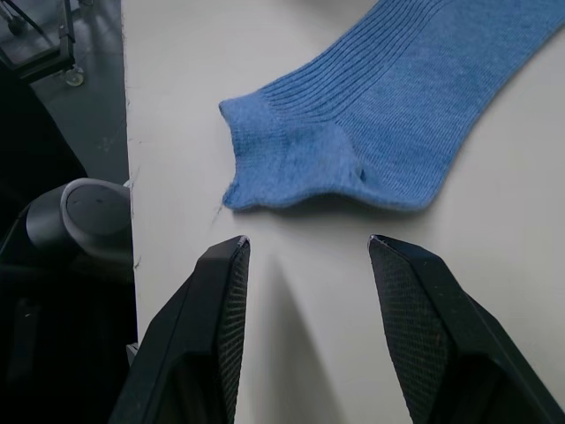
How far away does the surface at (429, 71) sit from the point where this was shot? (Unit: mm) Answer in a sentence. From the viewpoint of this photo, the surface at (429, 71) is 142 millimeters away.
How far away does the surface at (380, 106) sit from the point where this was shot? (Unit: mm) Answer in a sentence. From the viewpoint of this photo, the surface at (380, 106) is 140 millimeters away.
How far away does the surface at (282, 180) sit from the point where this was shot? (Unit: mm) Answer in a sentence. From the viewpoint of this photo, the surface at (282, 180) is 132 millimeters away.
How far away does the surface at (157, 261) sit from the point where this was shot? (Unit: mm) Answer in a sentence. From the viewpoint of this photo, the surface at (157, 261) is 134 millimeters away.
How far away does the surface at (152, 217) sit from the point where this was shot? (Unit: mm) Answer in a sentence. From the viewpoint of this photo, the surface at (152, 217) is 145 millimeters away.
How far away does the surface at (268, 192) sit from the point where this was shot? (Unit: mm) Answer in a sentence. From the viewpoint of this photo, the surface at (268, 192) is 131 millimeters away.
